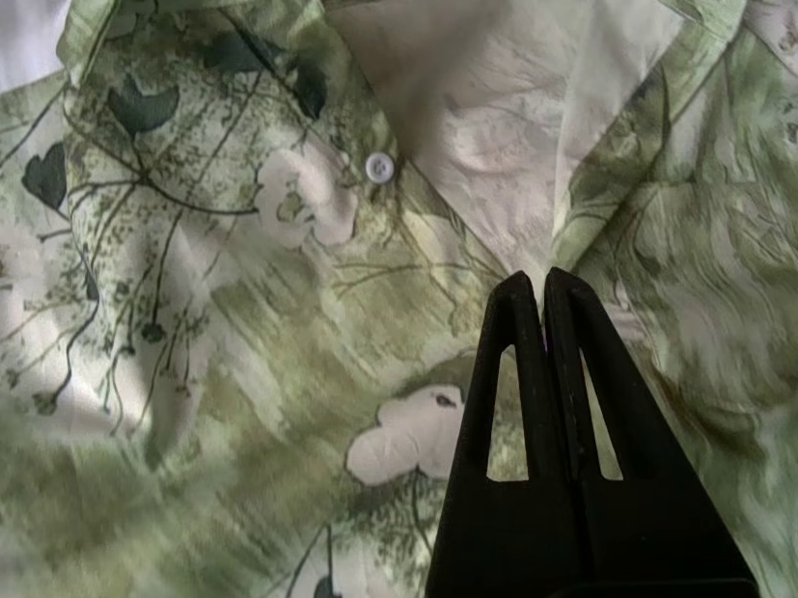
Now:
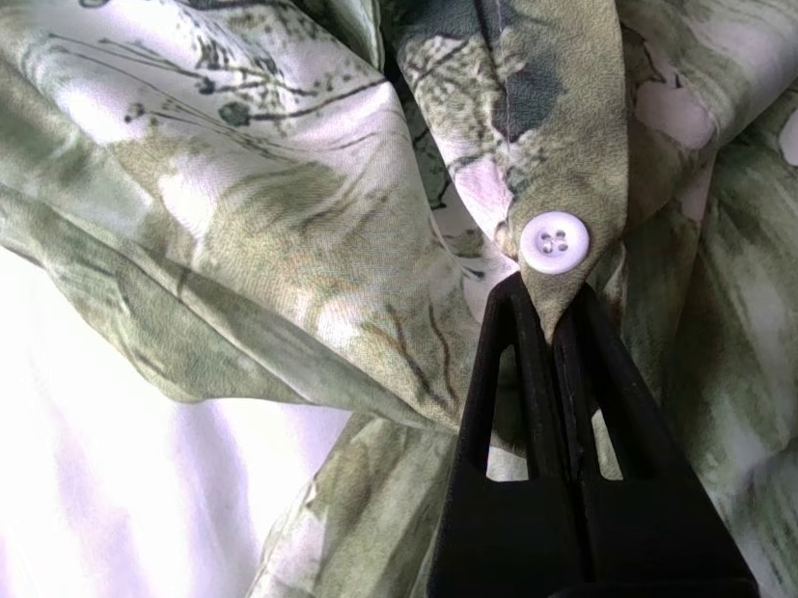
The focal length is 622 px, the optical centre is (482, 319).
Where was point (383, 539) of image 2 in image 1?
out of view
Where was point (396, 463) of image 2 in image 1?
out of view
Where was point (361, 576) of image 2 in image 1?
out of view
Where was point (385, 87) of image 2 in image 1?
out of view
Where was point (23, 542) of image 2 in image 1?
out of view
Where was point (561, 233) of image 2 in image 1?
out of view
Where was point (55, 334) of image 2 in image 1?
out of view
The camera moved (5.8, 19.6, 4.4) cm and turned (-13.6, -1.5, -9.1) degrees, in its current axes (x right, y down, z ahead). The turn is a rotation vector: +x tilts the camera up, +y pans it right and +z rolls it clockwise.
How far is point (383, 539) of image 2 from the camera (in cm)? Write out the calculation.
In image 1: out of view, so can't triangulate
Depth by eye ~ 16.2 cm
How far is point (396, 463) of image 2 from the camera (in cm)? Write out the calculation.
In image 1: out of view, so can't triangulate
Depth by eye ~ 16.6 cm
